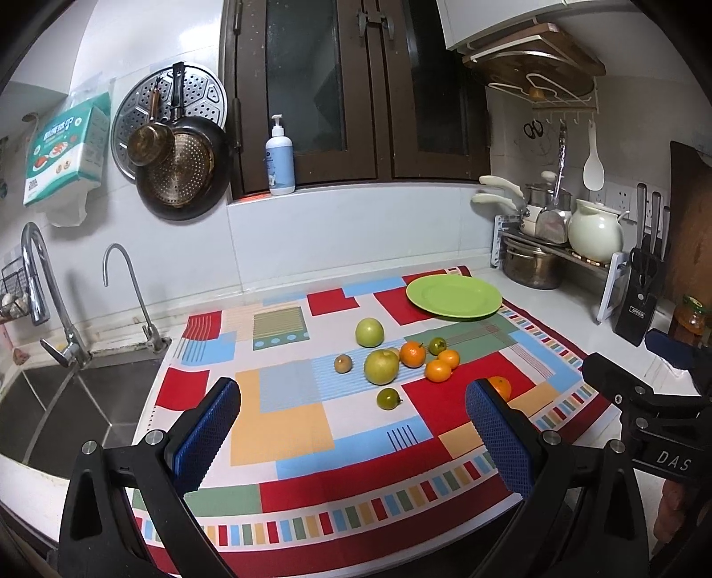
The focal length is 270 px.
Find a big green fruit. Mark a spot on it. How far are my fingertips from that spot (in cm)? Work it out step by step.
Where the fingertips would meet: at (352, 372), depth ≈ 13.1 cm
Big green fruit: at (369, 330), depth ≈ 44.4 cm
Ahead = object depth - fingertip depth = 44.4 - 13.1 = 31.3 cm
Right of the fingertips ≈ 2.7 cm
Down from the fingertips ≈ 1.2 cm
Total distance = √(ahead² + right² + down²) = √(31.3² + 2.7² + 1.2²) = 31.4 cm
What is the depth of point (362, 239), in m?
0.644
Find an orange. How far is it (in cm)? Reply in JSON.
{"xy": [411, 352], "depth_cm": 39.0}
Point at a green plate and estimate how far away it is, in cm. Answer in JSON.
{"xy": [451, 295], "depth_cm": 60.7}
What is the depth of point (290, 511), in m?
0.208
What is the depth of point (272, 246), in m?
0.588
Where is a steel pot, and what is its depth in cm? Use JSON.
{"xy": [532, 267], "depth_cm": 60.6}
